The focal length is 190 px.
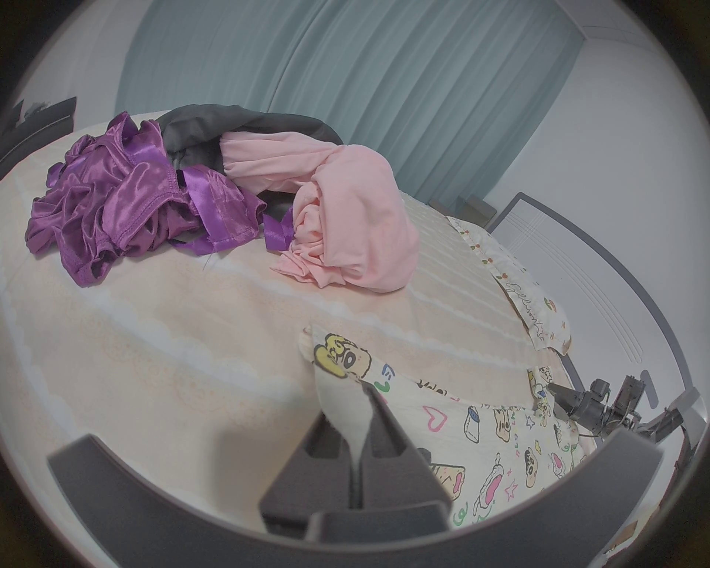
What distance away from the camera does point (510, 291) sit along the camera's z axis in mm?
506

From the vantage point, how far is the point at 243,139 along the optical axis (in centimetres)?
14.0

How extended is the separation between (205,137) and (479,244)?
2.900ft

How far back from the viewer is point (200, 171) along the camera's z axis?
131mm

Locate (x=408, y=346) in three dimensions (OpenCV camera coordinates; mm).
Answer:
(52, 59, 175)

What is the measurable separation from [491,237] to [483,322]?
64.2 cm

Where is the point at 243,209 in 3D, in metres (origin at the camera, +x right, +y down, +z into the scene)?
(-0.104, -0.070, 0.158)

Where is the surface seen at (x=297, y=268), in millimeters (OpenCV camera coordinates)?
(-49, -14, 164)

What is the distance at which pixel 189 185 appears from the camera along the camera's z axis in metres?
0.115

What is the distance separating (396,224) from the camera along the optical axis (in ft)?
0.551

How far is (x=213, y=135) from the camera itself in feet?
0.428

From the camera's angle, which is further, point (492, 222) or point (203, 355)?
point (492, 222)

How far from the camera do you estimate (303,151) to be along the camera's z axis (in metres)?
0.156

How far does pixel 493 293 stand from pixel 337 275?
502 mm

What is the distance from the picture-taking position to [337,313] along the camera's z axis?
0.162 metres

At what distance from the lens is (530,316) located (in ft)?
1.381

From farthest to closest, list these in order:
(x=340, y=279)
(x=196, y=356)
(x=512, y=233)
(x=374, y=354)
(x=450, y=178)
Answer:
1. (x=450, y=178)
2. (x=512, y=233)
3. (x=340, y=279)
4. (x=374, y=354)
5. (x=196, y=356)

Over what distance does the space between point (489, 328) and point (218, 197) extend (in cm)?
42.5

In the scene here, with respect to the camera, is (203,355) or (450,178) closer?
(203,355)

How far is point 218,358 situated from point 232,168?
0.579ft

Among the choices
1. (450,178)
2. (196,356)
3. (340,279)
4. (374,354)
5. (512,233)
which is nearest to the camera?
(196,356)

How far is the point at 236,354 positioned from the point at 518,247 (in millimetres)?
1282

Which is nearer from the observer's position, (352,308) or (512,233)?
(352,308)
